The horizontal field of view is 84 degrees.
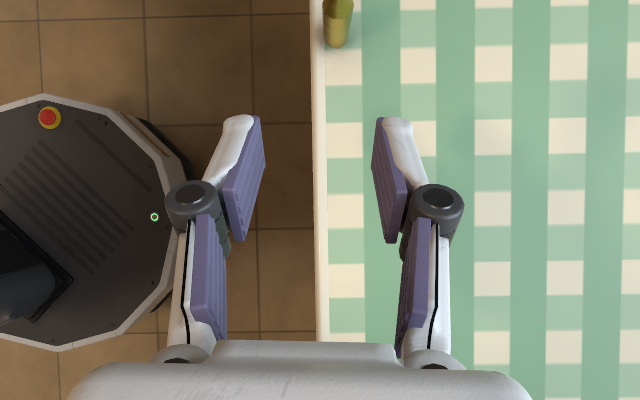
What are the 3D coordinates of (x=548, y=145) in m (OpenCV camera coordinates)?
(0.159, -0.038, 0.248)

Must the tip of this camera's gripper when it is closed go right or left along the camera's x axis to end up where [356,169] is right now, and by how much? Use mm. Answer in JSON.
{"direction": "right", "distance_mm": 27}

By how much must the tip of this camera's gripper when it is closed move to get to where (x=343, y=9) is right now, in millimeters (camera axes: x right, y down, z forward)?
(14, -91, 61)

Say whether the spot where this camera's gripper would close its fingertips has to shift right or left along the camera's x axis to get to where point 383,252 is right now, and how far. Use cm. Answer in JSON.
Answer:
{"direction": "right", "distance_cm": 4.6}

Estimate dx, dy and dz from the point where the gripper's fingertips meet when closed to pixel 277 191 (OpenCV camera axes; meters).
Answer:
(-0.120, -0.010, 0.879)

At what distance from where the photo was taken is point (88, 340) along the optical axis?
78.4 centimetres

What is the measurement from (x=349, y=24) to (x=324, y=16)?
0.019 meters

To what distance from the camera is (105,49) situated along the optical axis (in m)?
1.002

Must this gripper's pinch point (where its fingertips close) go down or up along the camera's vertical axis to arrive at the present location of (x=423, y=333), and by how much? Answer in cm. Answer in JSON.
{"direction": "down", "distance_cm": 4.4}

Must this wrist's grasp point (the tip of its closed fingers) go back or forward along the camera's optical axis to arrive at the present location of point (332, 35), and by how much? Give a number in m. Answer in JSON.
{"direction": "forward", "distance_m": 0.089}

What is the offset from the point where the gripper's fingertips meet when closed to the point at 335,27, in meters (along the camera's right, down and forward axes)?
(0.010, -0.089, 0.078)

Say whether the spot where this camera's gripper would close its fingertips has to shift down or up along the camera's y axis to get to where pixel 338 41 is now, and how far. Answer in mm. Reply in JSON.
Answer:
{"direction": "up", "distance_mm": 90}

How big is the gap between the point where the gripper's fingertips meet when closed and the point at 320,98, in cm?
12.7

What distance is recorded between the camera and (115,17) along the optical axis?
99.6 cm

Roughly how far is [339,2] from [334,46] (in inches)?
2.02

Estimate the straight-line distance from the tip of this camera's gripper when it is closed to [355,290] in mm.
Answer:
146

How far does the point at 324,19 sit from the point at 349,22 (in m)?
0.015

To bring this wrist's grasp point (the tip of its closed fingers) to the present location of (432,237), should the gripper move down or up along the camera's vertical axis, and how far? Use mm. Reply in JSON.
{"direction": "down", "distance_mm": 24}

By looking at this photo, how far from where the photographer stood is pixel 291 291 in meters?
1.029

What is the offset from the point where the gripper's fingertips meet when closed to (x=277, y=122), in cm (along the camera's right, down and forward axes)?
(-11.9, -20.4, 86.9)
